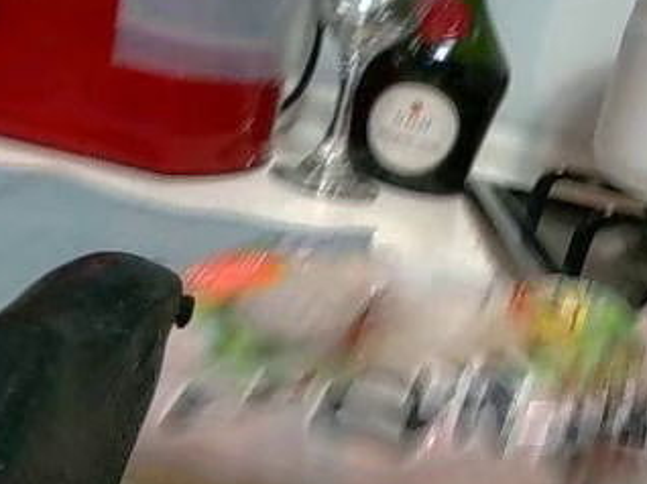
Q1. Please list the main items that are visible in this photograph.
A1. Red container, glass, bottle, stove grate, blurred packages

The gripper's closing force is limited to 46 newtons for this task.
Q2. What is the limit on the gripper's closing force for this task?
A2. 46 newtons

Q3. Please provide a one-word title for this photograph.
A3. Countertop

Q4. How far is the dark bottle at pixel (432,49) from where the picture was taken? No need to be exact. Don't use digits.
A4. forty-eight centimetres

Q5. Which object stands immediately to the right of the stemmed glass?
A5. A dark bottle

Q6. Depth estimate for the flat food pack at pixel (416,405), please. No need to be exact. Don't use digits.
A6. fourteen centimetres

